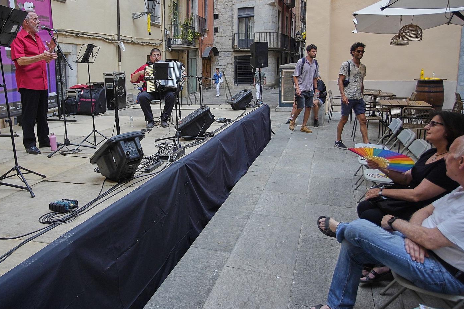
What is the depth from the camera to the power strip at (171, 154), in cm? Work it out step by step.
Edge pixels: (158, 153), (185, 153)
Real size parallel to the image plane ≈ 30.8 cm
Size in the image = 185 - 158 = 27 px
Focal length ≈ 360 px
Depth = focal length · real size / size in the image = 360 · 30.8 / 27 = 410.7 cm
